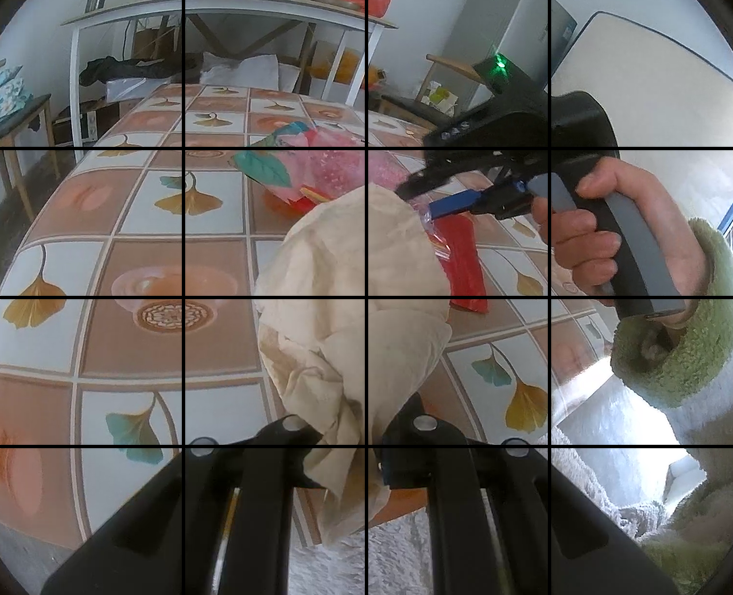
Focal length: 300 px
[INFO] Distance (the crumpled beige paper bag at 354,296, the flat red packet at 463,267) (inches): 6.5
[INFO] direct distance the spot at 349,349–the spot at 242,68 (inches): 60.3
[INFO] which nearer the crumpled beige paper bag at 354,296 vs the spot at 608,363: crumpled beige paper bag at 354,296
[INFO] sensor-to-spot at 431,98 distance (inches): 69.4
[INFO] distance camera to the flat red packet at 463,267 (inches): 9.2
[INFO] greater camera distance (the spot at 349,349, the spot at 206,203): spot at 206,203
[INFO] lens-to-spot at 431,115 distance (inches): 44.9
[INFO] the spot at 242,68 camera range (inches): 39.3
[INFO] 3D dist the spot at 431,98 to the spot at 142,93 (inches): 72.0
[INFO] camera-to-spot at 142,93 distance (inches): 27.0
